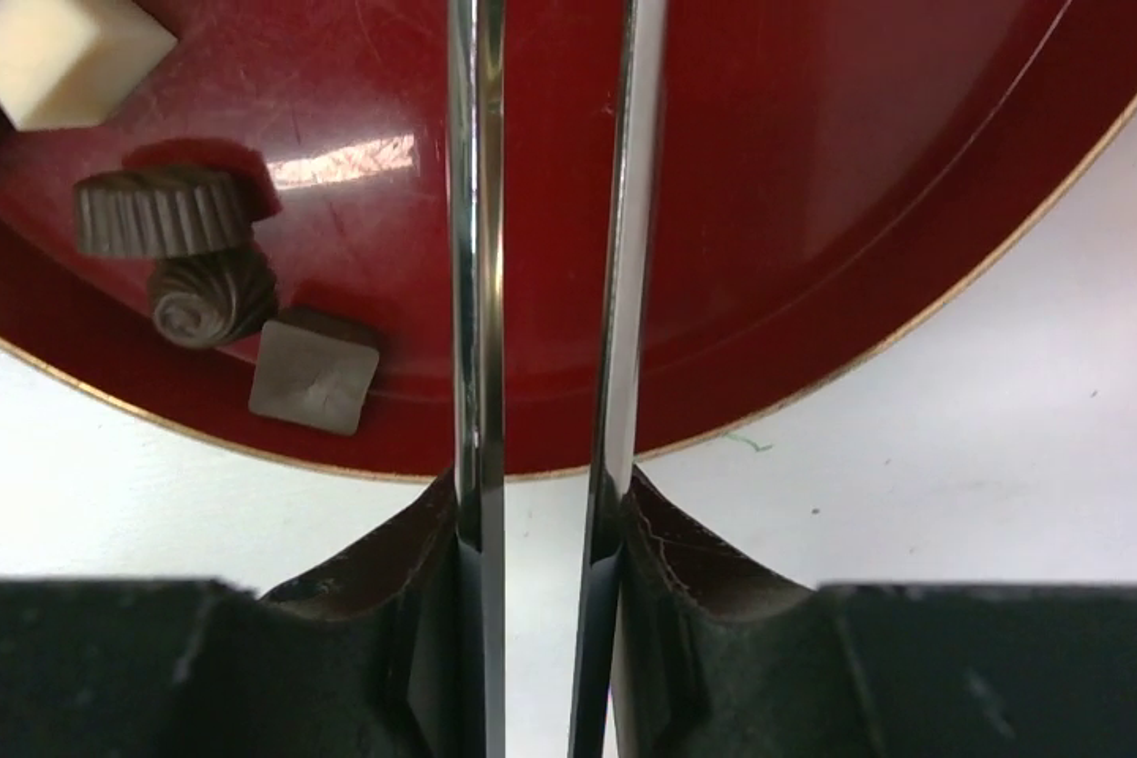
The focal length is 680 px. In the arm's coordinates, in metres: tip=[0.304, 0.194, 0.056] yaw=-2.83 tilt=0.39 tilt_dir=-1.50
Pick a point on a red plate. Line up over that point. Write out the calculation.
Red plate: at (883, 127)
Spot straight below the gripper: (526, 363)
Offset right in the picture ≈ 0.087 m
Offset up in the picture ≈ 0.061 m
Picture right, in the arm's axes = (cos(yaw), sin(yaw)) = (cos(-2.83), sin(-2.83)) = (-0.952, -0.307)
Picture up, in the arm's axes = (-sin(yaw), cos(yaw)) = (0.307, -0.952)
Move = offset right × picture right + offset up × picture up = 0.087 × (-0.952, -0.307) + 0.061 × (0.307, -0.952) = (-0.064, -0.085) m
Target = tip + move = (0.304, 0.194) + (-0.064, -0.085) = (0.240, 0.109) m
Length of the move = √((-0.064)² + (-0.085)²) = 0.106 m
Lined up before moving (within 0.02 m)? 0.106 ≥ 0.02, so no
